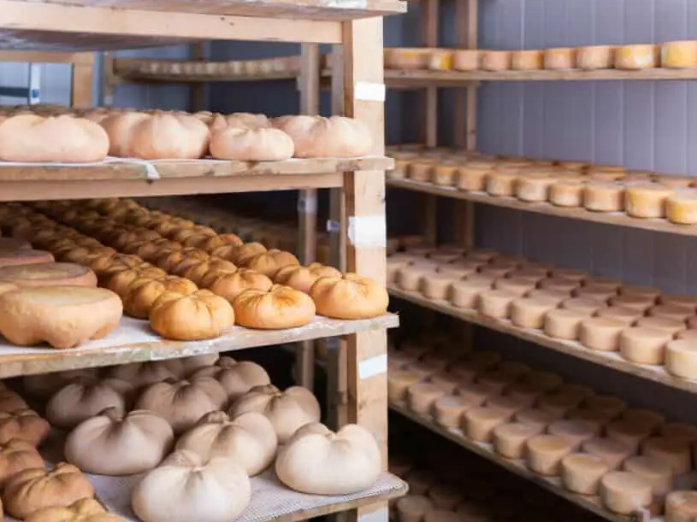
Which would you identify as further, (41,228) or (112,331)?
(41,228)

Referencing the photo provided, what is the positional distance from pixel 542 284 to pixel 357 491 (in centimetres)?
151

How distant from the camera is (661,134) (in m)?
3.51

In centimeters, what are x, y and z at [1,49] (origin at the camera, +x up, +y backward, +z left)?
(99, -460, 162)

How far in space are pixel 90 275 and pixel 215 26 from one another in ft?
2.09

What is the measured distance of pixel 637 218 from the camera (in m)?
2.84

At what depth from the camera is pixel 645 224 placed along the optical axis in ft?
9.22

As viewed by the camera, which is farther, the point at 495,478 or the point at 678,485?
the point at 495,478

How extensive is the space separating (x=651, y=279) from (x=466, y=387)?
2.64ft

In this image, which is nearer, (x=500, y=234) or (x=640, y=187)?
(x=640, y=187)

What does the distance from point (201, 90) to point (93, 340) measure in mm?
4726

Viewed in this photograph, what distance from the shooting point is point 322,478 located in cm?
216

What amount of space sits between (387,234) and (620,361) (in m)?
2.06

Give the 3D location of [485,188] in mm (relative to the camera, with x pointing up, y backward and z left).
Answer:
(258, -3448, -486)

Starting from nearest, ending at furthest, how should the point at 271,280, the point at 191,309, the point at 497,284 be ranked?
the point at 191,309
the point at 271,280
the point at 497,284

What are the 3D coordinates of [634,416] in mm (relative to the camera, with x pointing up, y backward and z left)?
(-519, -3232, -951)

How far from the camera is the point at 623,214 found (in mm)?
2924

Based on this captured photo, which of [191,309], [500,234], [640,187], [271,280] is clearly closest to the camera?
[191,309]

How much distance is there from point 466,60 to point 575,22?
57 cm

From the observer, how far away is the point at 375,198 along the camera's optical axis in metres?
2.43

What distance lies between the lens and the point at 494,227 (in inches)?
172

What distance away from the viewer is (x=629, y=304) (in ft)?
10.4

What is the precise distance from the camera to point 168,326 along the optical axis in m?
2.03
